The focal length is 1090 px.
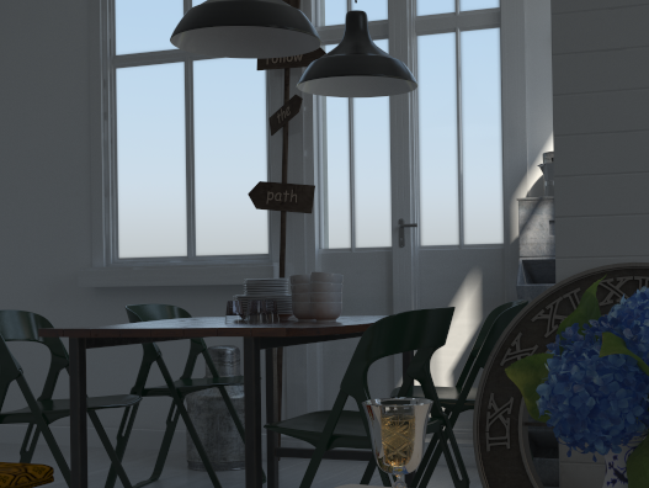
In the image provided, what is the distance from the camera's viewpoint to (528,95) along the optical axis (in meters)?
6.38

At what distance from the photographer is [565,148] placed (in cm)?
391

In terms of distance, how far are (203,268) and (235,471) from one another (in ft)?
4.54

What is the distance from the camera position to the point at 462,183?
6601 millimetres

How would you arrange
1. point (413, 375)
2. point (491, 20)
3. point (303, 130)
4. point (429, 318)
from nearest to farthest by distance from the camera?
point (429, 318), point (413, 375), point (491, 20), point (303, 130)

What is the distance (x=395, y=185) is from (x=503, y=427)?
3049 millimetres

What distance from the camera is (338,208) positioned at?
696 cm

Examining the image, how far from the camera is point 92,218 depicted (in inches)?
303

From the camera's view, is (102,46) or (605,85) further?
(102,46)

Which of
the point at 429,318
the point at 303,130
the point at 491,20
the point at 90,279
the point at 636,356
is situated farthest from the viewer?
the point at 90,279

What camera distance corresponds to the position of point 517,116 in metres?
6.38

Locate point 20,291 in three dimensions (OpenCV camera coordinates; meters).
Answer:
(-2.13, 0.34, 7.95)

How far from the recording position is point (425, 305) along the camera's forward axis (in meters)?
6.67

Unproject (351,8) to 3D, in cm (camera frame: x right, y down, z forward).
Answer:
(18, -149, 696)

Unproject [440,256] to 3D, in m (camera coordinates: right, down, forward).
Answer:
(0.71, 0.08, 6.64)

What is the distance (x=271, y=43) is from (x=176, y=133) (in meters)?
2.51

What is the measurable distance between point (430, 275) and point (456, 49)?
138cm

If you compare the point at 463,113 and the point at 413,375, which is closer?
the point at 413,375

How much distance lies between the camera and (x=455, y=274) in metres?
6.59

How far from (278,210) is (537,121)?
1683 millimetres

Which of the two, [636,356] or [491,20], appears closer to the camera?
[636,356]

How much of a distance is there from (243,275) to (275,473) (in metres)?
1.65

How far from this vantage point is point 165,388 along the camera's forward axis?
5615mm
